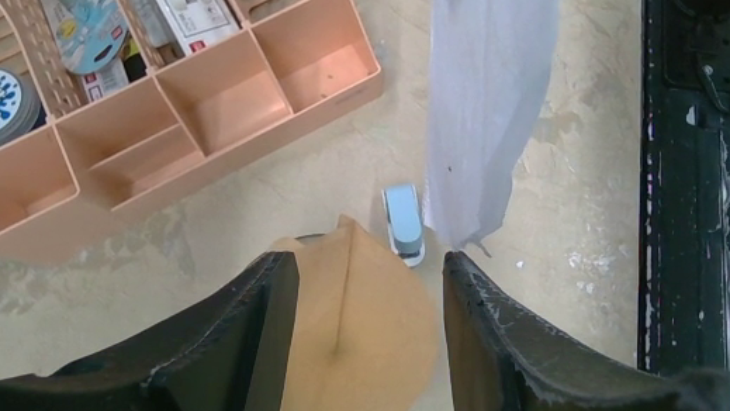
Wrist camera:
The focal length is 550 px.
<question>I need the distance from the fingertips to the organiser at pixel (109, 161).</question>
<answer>Close to 13.7 inches.</answer>
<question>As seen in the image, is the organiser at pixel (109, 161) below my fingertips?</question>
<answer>No.</answer>
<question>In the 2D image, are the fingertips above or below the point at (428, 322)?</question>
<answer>In the 2D image, the fingertips are above the point at (428, 322).</answer>
